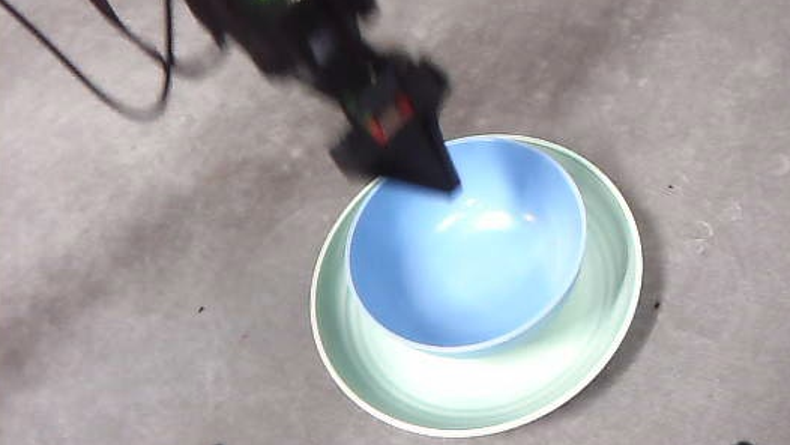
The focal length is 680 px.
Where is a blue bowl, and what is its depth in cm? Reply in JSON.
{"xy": [458, 271], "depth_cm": 42.7}
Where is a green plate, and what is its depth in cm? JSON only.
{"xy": [488, 391], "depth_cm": 39.0}
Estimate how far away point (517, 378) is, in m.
0.390
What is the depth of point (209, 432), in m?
0.419
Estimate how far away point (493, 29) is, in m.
0.517
